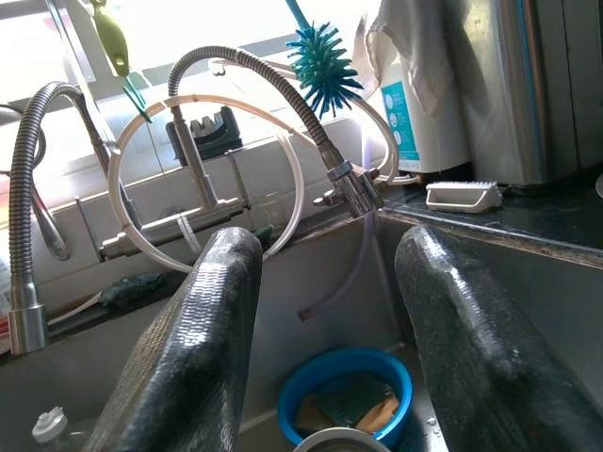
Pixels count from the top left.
Does the point at (70,36) fall at a range of less than 0.2 m from the camera? Return a boolean.

False

Quick one: depth of the point at (498,87)? Give it in m. Number only.

0.361

Which is at less depth: the point at (570,70) or the point at (375,421)?

point at (570,70)

Please tell me the depth of the point at (373,16) as seen from the camera. Give it in m. Number only.

0.416

Is the point at (207,50) at less than 0.16 m from the camera? Return a boolean.

False

How much distance separates the camera from the point at (506,21)? Give it in m. Number only.

0.337

How far is it from the point at (570,70) over to the point at (375,421)? Give it in m. Number only.

0.401

